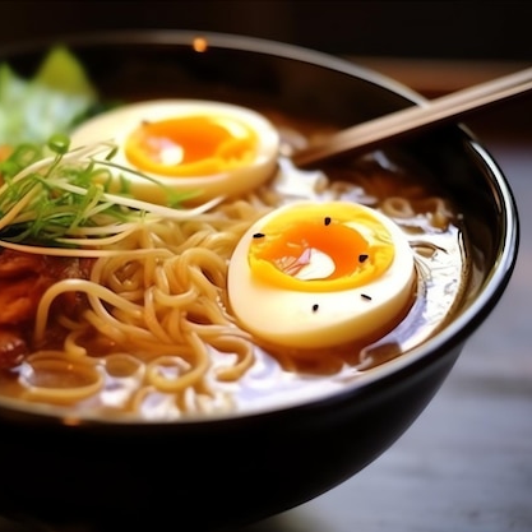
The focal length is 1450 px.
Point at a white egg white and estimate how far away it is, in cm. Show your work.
Pixel: (185, 184)
Edges: (73, 133), (277, 161)
Size in pixels = √((277 - 73)² + (161 - 133)²) = 206 px
Actual size ≈ 5.9 cm
Depth = focal length · actual size / size in pixels = 1450 · 5.9 / 206 = 41.5 cm
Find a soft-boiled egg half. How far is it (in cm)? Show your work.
Pixel: (185, 148)
Edges: (70, 138), (277, 156)
Size in pixels = √((277 - 70)² + (156 - 138)²) = 208 px
Actual size ≈ 5.9 cm
Depth = focal length · actual size / size in pixels = 1450 · 5.9 / 208 = 41.1 cm
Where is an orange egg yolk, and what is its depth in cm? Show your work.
Pixel: (320, 249)
Edges: (249, 253), (393, 245)
Size in pixels = √((393 - 249)² + (253 - 245)²) = 144 px
Actual size ≈ 3.6 cm
Depth = focal length · actual size / size in pixels = 1450 · 3.6 / 144 = 36.2 cm
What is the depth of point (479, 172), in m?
0.375
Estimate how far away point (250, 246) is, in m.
0.364
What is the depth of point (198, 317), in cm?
35.6
